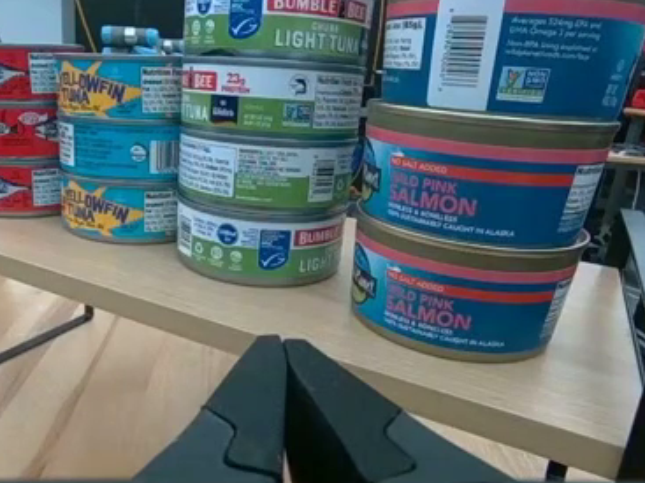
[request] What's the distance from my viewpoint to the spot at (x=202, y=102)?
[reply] ~24.1 cm
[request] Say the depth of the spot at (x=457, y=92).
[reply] ~18.9 cm
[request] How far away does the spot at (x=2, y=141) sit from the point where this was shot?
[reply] ~29.9 cm
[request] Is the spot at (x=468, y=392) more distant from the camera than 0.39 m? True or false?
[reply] false
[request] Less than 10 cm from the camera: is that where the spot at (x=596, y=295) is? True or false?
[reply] false
